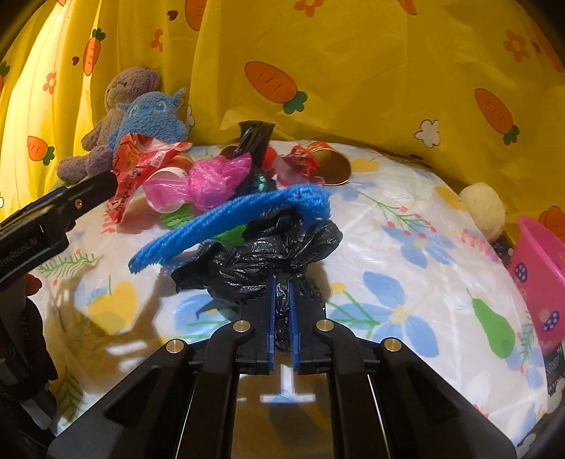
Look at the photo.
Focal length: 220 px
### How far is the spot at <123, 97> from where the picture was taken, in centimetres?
The depth is 39.9 centimetres.

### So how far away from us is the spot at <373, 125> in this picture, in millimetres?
Depth: 378 millimetres.

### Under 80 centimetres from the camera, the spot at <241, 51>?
yes

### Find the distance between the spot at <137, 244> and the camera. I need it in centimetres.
I'd say 22.2 centimetres.

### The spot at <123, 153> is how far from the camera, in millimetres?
I'd say 191 millimetres.

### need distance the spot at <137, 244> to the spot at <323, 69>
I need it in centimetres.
About 44.9 centimetres.

